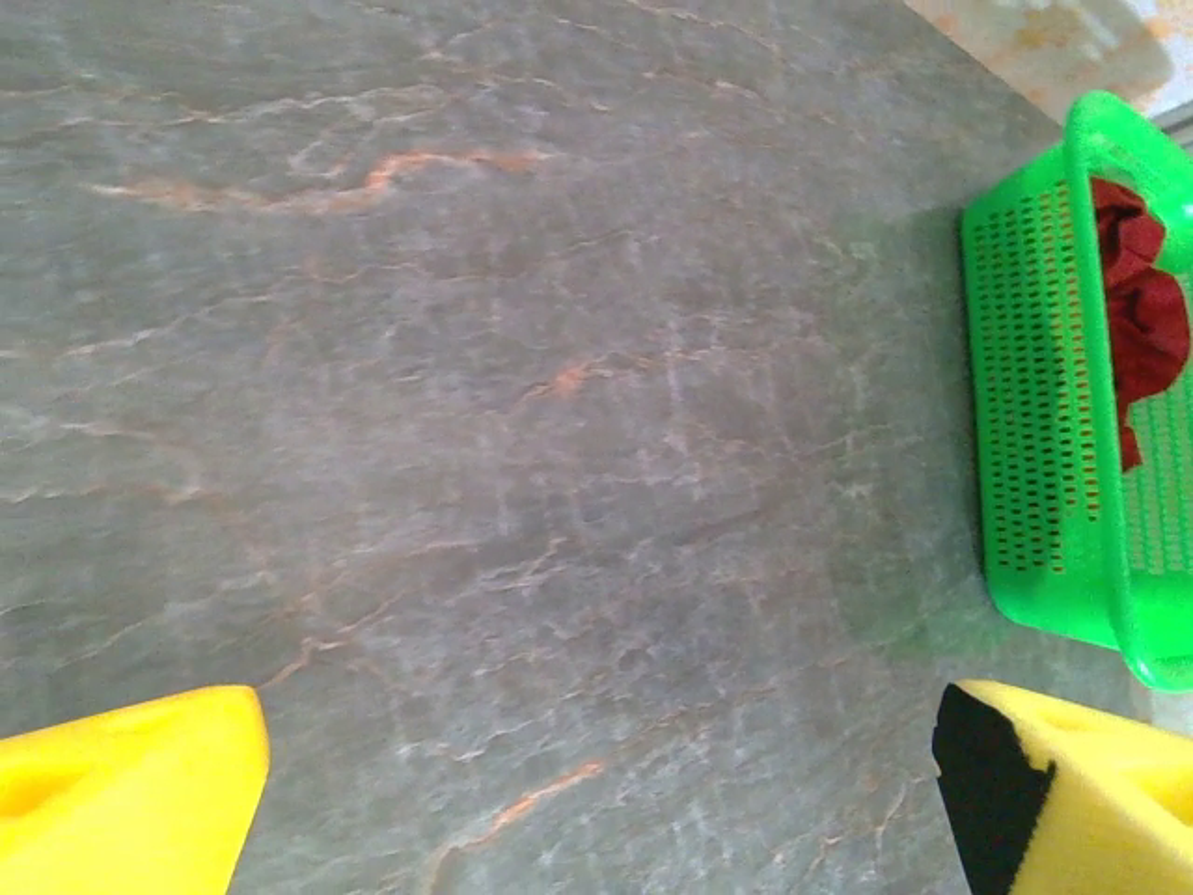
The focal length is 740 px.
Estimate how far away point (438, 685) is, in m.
0.279
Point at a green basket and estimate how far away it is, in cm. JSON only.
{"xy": [1087, 541], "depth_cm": 42.1}
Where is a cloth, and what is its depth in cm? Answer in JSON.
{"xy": [1145, 299], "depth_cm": 58.5}
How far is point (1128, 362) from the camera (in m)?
0.585
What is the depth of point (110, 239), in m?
0.237
